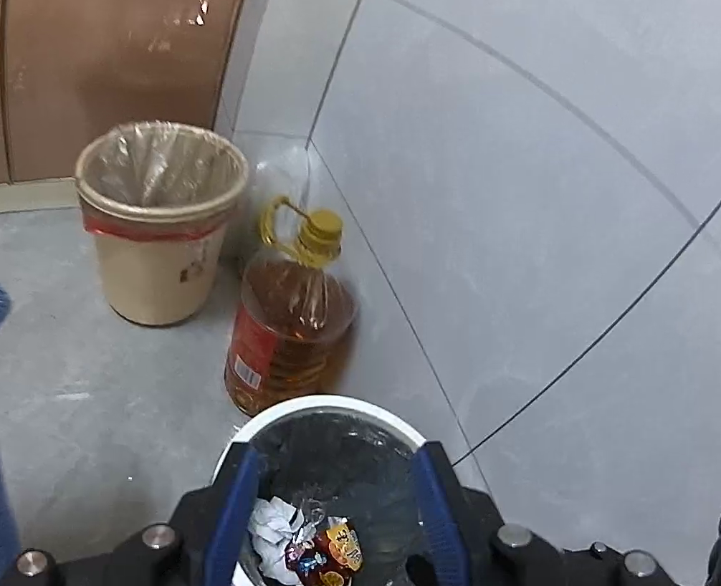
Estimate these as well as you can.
The camera depth at the beige bin at [160, 228] is 55 cm.
From the lens, the paper wad at [275, 525] is about 47 cm away.
The real-world distance between the spot at [228, 289] and the paper wad at [275, 525] is approximately 50 cm.
The camera sees the spot at [449, 474] at a depth of 10 cm.
In this image, the depth of the wrapper at [336, 561] is roughly 45 cm.
In camera coordinates, the oil bottle at [293, 321] has a depth of 55 cm.
The depth of the spot at [340, 157] minus the depth of the spot at [504, 306] comes out to 28 cm.
